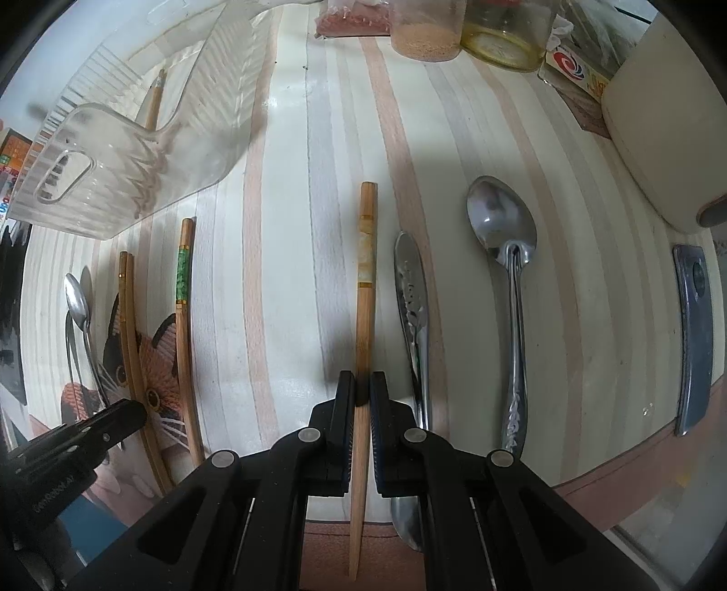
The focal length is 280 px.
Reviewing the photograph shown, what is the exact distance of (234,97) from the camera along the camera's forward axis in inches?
6.18

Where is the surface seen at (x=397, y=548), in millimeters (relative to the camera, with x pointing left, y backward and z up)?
(-21, -121, -141)

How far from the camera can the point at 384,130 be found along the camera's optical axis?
141mm

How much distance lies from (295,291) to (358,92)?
0.452ft

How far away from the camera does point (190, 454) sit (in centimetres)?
13.9

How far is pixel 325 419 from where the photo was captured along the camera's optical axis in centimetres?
8.9

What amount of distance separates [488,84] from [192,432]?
12.01 inches

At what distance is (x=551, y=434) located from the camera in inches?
4.64

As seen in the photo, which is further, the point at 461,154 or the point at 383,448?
the point at 461,154

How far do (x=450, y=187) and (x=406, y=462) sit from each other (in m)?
0.130

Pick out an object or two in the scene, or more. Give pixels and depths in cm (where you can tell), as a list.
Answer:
- single chopstick (365,291): 13.3 cm
- clear plastic bin (136,150)
- spoon (504,236): 12.3 cm
- striped table (318,191): 14.2 cm

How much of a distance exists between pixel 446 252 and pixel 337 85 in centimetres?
14.0

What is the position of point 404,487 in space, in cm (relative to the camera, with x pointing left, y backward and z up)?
(-1.1, -6.4, -4.7)

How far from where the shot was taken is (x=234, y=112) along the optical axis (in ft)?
0.509

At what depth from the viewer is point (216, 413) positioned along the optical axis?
13.9cm

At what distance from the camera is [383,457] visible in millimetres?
70

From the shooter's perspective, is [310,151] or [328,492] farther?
[310,151]

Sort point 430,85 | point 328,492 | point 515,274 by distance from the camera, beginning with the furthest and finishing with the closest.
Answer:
point 430,85, point 515,274, point 328,492
